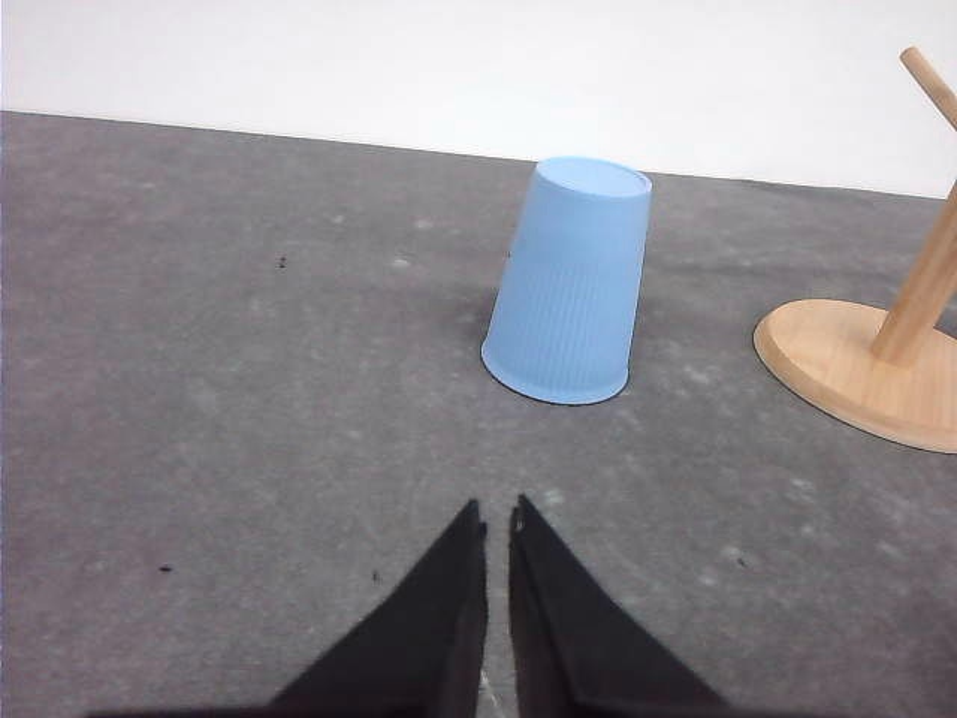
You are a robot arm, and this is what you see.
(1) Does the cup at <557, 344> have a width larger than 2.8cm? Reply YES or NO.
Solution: YES
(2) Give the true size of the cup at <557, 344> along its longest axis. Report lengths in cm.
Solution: About 12.7cm.
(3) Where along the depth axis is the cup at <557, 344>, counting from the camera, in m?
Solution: Roughly 0.346m.
